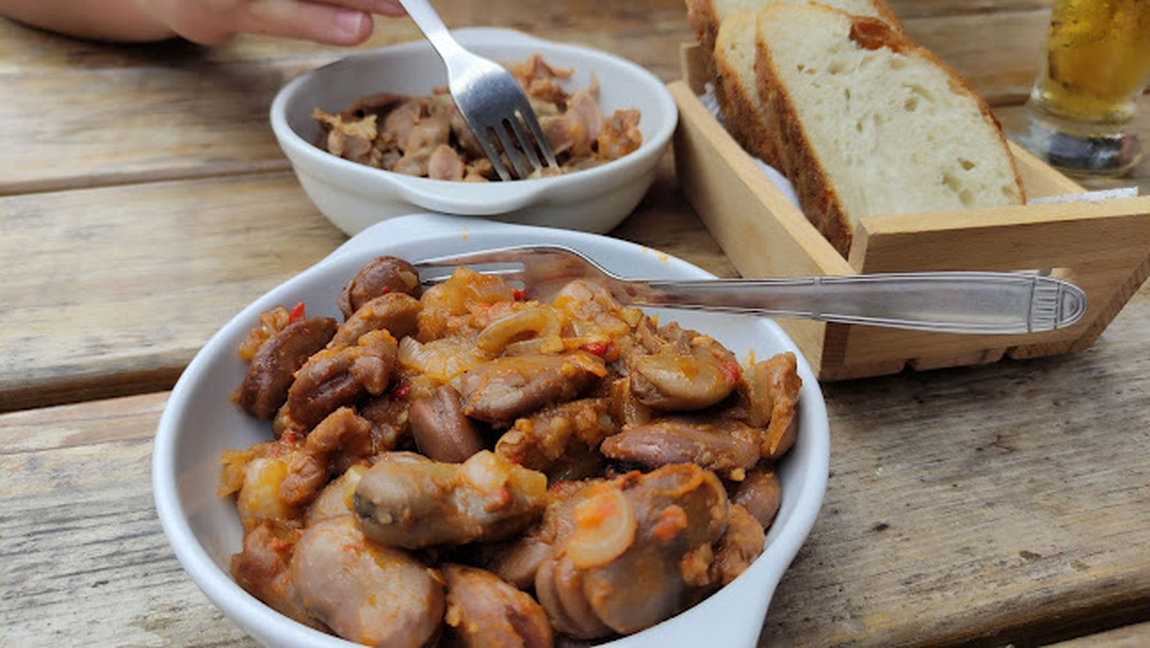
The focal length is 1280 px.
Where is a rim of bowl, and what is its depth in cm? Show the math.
Pixel: (476, 189)
Endpoints: (281, 139), (675, 125)
Size in pixels = sqrt((675 - 281)^2 + (139 - 125)^2) = 394 px
Actual size ≈ 14.6 cm
Depth = focal length * actual size / size in pixels = 1280 * 14.6 / 394 = 47.4 cm
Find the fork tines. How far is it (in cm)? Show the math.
Pixel: (517, 144)
Endpoints: (487, 130), (558, 165)
Size in pixels = sqrt((558 - 487)^2 + (165 - 130)^2) = 79 px
Actual size ≈ 3.1 cm
Depth = focal length * actual size / size in pixels = 1280 * 3.1 / 79 = 50.2 cm
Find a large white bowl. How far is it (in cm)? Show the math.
Pixel: (471, 199)
Endpoints: (275, 135), (669, 139)
Size in pixels = sqrt((669 - 275)^2 + (139 - 135)^2) = 394 px
Actual size ≈ 15.1 cm
Depth = focal length * actual size / size in pixels = 1280 * 15.1 / 394 = 49.1 cm
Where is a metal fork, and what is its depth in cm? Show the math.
Pixel: (810, 293)
Endpoints: (416, 267), (1081, 309)
Size in pixels = sqrt((1081 - 416)^2 + (309 - 267)^2) = 666 px
Actual size ≈ 19.3 cm
Depth = focal length * actual size / size in pixels = 1280 * 19.3 / 666 = 37.1 cm
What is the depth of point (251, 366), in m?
0.374
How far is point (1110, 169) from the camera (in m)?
0.544
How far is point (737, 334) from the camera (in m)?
0.399
